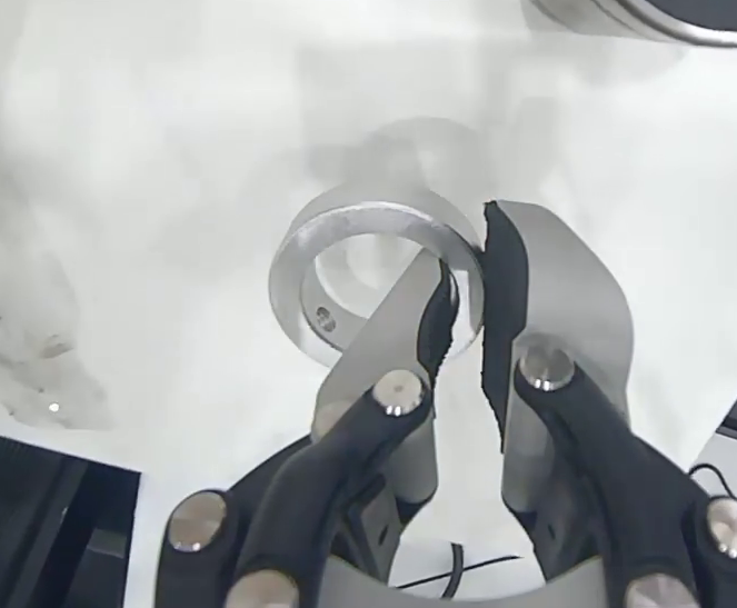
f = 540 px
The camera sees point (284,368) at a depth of 0.183 metres.
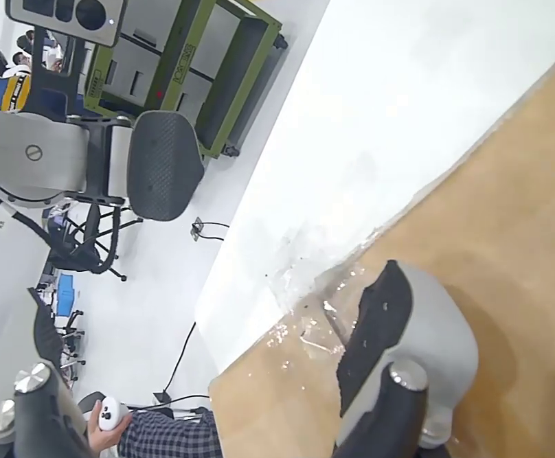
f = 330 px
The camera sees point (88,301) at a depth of 3.407 metres.
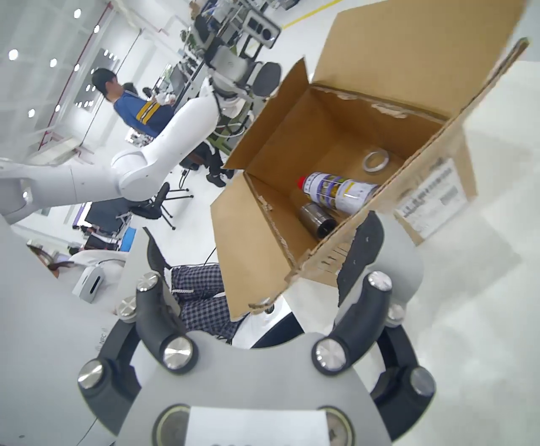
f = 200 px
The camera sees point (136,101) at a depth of 1.565 metres.
